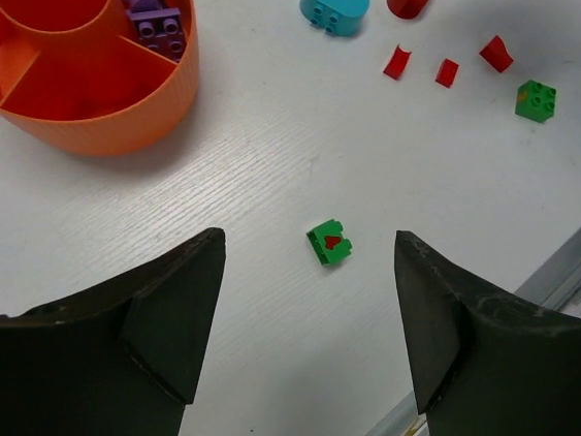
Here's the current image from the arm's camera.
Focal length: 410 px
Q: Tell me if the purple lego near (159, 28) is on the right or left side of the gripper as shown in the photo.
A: Left
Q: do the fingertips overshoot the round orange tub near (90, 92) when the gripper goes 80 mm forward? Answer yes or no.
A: No
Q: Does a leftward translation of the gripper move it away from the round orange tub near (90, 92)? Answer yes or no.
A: No
